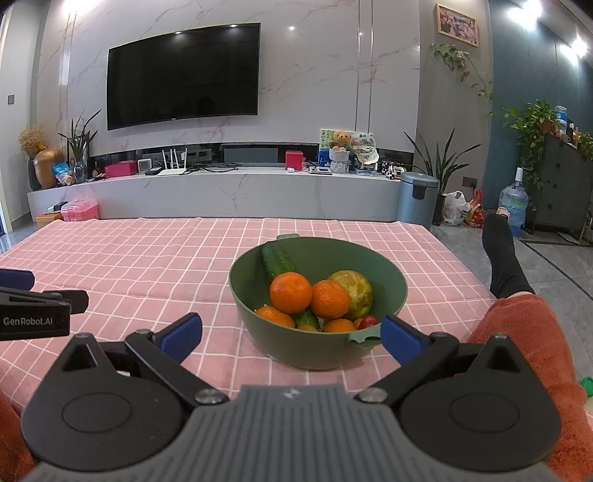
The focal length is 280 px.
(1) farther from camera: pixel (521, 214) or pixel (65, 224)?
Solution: pixel (521, 214)
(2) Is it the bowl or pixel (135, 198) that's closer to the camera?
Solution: bowl
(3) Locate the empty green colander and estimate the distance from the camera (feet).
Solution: Not in the image
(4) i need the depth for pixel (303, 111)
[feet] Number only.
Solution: 5.8
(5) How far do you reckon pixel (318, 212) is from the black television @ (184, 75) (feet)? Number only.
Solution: 4.4
